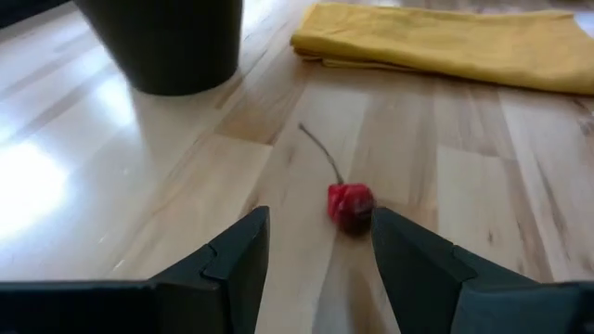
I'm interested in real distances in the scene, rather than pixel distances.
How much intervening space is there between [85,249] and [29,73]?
0.174 meters

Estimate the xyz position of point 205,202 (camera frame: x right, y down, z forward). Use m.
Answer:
(-0.044, 0.016, 0.142)

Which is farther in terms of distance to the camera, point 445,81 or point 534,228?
point 445,81

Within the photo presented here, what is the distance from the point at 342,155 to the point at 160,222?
9.7 cm

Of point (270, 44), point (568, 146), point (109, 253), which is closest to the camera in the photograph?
point (109, 253)

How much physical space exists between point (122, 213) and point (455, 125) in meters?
0.191

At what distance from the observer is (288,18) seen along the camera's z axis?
0.994ft

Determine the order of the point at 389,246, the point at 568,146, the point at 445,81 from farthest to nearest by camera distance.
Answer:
the point at 445,81 > the point at 568,146 > the point at 389,246

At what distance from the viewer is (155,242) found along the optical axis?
0.127 m

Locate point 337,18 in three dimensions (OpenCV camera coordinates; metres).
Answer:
(0.035, -0.138, 0.273)

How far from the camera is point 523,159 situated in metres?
0.167

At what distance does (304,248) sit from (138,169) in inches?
3.79

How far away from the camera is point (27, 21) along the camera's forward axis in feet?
0.913

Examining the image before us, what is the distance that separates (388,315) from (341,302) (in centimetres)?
1.8

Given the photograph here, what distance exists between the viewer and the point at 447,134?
0.592ft

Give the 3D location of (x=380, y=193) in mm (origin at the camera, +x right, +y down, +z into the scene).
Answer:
(40, 12, 148)

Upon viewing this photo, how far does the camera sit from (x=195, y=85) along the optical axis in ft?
0.651

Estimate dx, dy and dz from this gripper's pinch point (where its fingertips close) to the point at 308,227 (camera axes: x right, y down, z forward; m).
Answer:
(-0.006, 0.007, 0.025)

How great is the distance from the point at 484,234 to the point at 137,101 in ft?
0.696

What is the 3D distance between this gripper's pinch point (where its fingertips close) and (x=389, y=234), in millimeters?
26

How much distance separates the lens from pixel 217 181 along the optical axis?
5.95 inches

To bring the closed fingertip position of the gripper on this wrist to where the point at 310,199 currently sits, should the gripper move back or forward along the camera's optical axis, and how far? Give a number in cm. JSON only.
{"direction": "forward", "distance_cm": 3.5}

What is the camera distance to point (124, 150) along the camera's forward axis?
164 mm

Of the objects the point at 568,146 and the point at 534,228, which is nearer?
the point at 534,228

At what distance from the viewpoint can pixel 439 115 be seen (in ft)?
0.635

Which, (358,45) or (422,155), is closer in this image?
(422,155)

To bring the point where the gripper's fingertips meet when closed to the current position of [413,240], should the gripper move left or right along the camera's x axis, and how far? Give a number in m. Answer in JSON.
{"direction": "right", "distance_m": 0.019}
